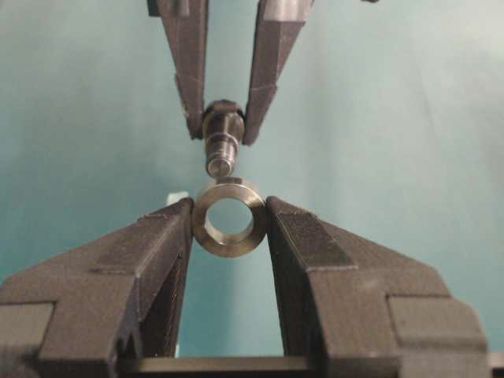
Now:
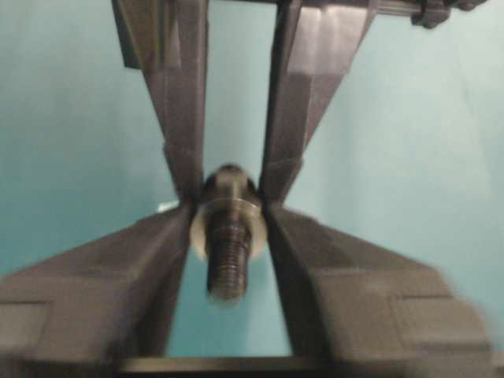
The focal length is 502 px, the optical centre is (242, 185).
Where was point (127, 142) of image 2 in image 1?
[139, 116]
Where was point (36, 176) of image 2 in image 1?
[63, 141]
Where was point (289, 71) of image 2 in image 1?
[265, 18]
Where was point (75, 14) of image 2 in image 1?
[94, 16]
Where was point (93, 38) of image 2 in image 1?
[109, 35]
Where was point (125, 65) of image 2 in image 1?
[149, 15]
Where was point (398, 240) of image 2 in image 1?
[367, 197]
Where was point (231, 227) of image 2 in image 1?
[224, 133]
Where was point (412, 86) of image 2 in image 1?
[379, 77]
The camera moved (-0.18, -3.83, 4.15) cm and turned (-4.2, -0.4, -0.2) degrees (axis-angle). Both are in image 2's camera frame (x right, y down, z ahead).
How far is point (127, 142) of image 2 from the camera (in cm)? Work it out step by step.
In image 1: (139, 116)
Lens distortion: small
Without the rotation = (139, 116) rotated by (4.2, 0.4, 0.2) degrees = (142, 78)
Disparity in y = 78 − 142 = -64 px
Pixels from centre = 78 − 185 = -107 px
Depth = (focal length × move down − pixels from centre × move ahead) ÷ disparity = (502 × (-3.83) − (-107) × 4.15) ÷ (-64) = (-1922.66 − (-444.05)) ÷ (-64) = -1478.61 ÷ (-64) = 23.1 cm
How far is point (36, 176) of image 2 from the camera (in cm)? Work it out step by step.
In image 1: (63, 141)
Lens distortion: small
Without the rotation = (63, 141) rotated by (4.2, 0.4, 0.2) degrees = (66, 103)
Disparity in y = 103 − 176 = -73 px
Pixels from centre = 103 − 185 = -82 px
Depth = (focal length × move down − pixels from centre × move ahead) ÷ disparity = (502 × (-3.83) − (-82) × 4.15) ÷ (-73) = (-1922.66 − (-340.3)) ÷ (-73) = -1582.36 ÷ (-73) = 21.7 cm
